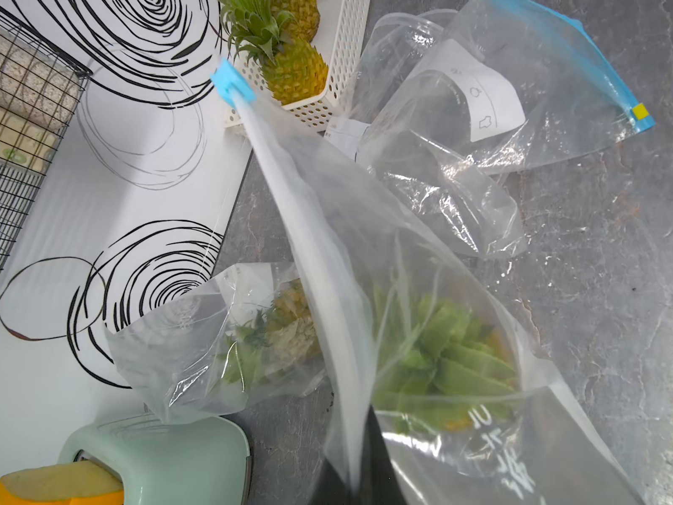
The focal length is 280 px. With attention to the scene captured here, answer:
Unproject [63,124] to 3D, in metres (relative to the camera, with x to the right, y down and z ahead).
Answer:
(-0.271, -0.120, 0.302)

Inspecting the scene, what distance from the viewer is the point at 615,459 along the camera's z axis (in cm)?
22.9

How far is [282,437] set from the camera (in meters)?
0.419

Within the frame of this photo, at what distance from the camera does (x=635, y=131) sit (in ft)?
0.900

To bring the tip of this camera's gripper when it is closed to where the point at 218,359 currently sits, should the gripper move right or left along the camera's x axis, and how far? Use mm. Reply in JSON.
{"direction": "left", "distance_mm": 141}

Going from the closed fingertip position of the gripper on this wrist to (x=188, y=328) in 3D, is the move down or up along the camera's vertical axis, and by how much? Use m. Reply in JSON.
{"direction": "down", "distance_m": 0.026}

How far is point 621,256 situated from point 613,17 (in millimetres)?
270

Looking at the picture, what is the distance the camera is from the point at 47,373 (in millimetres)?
462

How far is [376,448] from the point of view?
70 mm

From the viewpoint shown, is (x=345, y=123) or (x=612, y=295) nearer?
(x=612, y=295)

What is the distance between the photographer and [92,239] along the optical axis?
0.480m

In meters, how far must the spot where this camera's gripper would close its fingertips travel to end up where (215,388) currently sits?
0.285

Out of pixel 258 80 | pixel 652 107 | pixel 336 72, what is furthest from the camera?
pixel 258 80

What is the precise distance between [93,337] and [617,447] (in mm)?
707

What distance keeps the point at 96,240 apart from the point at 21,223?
21.3 centimetres

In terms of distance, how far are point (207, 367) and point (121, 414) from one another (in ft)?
1.201

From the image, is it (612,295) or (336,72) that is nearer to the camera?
(612,295)

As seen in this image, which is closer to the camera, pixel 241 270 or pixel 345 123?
pixel 241 270

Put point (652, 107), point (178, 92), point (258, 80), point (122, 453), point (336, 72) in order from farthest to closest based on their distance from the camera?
point (258, 80) → point (178, 92) → point (336, 72) → point (122, 453) → point (652, 107)

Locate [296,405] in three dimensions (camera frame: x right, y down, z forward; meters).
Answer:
(-0.057, 0.211, 0.418)

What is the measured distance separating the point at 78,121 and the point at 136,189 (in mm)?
112

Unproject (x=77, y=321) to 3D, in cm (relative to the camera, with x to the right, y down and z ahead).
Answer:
(-41.3, 10.4, 48.1)

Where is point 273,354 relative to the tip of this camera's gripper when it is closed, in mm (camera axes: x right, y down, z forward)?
(-80, 60, 241)

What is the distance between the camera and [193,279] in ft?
2.034

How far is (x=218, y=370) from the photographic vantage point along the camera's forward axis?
0.328 meters

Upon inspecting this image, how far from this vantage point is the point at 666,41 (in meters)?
0.278

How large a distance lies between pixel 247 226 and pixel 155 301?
0.718 feet
